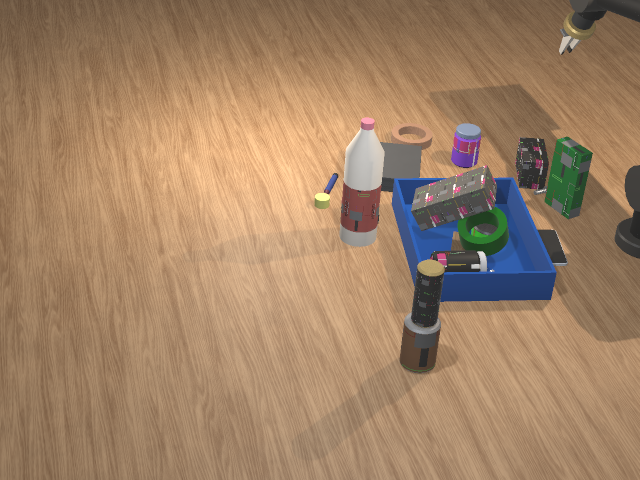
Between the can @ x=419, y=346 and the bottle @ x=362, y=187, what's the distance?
About 47 centimetres.

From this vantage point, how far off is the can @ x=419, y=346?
About 225 centimetres.

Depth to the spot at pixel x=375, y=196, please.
About 259 centimetres.

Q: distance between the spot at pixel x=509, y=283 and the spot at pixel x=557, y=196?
About 42 centimetres.

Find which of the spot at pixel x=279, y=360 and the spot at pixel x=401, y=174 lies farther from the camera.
The spot at pixel x=401, y=174.

